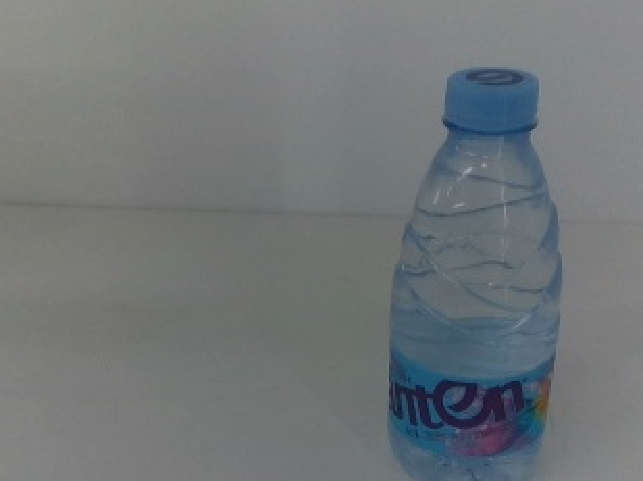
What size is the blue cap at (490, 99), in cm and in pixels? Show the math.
Real size ≈ 2.9 cm
Edge pixels: (446, 99), (535, 99)
Apparent size = 535 − 446 = 89 px
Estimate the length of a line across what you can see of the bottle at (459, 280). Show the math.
Real size ≈ 6.1 cm
Edge pixels: (395, 277), (559, 285)
Apparent size = √((559 − 395)² + (285 − 277)²) = 164 px
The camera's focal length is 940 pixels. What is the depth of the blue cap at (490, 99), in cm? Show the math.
Depth = focal length × real size ÷ apparent size = 940 × 2.9 ÷ 89 = 30.6 cm
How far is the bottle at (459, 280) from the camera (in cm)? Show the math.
Depth = focal length × real size ÷ apparent size = 940 × 6.1 ÷ 164 = 35.0 cm
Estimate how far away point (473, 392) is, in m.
0.35
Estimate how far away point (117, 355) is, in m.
0.48
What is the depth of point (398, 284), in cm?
36.3
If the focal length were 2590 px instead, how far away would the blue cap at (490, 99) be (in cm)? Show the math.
Depth = focal length × real size ÷ apparent size = 2590 × 2.9 ÷ 89 = 84.4 cm
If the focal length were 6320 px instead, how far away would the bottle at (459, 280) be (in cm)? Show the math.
Depth = focal length × real size ÷ apparent size = 6320 × 6.1 ÷ 164 = 235.1 cm
